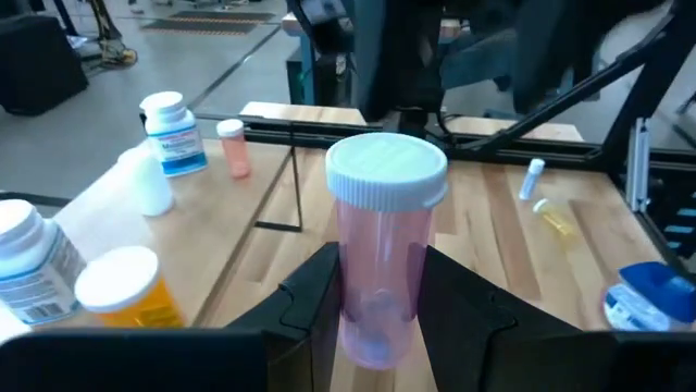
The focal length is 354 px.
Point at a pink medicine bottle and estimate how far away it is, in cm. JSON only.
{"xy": [380, 255], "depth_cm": 8.5}
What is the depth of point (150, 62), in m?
3.52
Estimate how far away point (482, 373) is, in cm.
6.2
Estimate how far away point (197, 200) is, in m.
0.37
